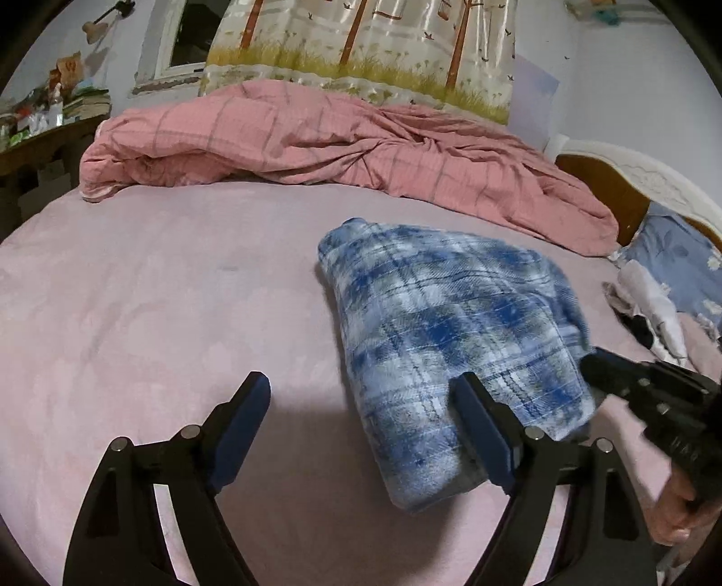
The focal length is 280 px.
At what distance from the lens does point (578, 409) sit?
9.8 cm

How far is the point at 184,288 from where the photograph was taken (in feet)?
0.705

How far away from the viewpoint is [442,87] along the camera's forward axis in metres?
0.911

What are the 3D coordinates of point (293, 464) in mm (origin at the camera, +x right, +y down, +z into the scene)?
(-35, 86, 126)

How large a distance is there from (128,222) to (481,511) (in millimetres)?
509

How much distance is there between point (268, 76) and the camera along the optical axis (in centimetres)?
72.0

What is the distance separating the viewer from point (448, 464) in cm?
9.0

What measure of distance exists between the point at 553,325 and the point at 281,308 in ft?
0.639

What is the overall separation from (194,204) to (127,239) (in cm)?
14.0

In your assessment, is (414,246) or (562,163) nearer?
(414,246)

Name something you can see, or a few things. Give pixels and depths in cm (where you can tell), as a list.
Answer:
- rumpled pink checked quilt (342, 139): 55.9 cm
- blue floral pillow (677, 257)
- tree-printed curtain (361, 40)
- bed sheet (149, 315): 17.9 cm
- wooden headboard (632, 189)
- blue plaid shirt (456, 342): 12.6 cm

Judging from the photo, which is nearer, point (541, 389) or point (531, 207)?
point (541, 389)

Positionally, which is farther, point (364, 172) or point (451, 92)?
point (451, 92)

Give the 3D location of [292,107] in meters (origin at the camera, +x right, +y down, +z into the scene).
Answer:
(-0.143, -0.415, 0.479)

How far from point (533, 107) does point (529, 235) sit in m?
1.104

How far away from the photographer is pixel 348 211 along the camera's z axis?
17.51 inches

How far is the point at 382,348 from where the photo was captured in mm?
133

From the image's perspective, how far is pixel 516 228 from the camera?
0.594 m
